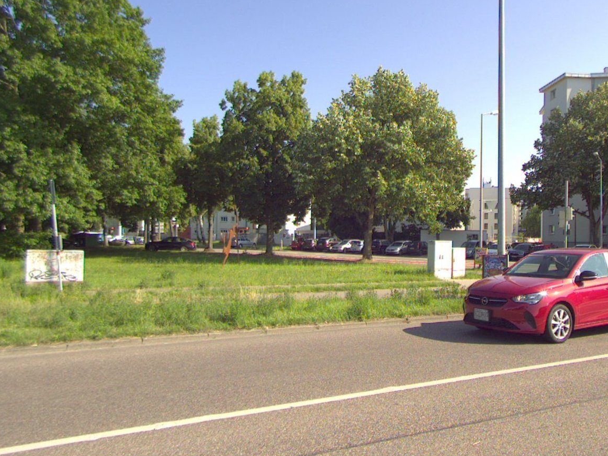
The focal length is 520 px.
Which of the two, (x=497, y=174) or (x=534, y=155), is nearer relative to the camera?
(x=497, y=174)

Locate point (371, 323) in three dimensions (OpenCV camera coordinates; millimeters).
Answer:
(1256, 1682, 9470)

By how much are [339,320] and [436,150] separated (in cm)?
2465

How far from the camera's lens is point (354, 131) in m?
27.9

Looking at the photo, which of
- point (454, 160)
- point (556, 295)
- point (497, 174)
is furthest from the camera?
point (454, 160)

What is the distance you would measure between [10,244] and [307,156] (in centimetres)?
1947

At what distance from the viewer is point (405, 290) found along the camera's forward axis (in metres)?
12.8

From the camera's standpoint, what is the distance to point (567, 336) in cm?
797

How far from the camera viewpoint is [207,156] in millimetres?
41491

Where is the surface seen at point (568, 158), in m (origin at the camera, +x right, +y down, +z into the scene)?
(26.60, -6.75, 50.21)

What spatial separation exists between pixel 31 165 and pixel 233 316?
1025 inches

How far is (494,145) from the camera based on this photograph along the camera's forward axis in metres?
12.9

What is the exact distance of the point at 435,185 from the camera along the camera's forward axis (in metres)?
29.8

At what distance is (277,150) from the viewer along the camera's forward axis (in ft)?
126

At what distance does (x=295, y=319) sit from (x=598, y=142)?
51835 mm

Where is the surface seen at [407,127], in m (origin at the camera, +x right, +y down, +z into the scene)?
(5.95, -5.55, 29.25)

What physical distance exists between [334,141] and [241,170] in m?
9.89

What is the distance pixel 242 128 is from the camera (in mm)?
38545

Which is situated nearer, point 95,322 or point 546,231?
point 95,322

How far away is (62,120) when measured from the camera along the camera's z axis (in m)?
35.2

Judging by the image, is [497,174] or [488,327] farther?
[497,174]

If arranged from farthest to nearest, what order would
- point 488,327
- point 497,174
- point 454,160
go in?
point 454,160
point 497,174
point 488,327

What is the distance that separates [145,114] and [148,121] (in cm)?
482
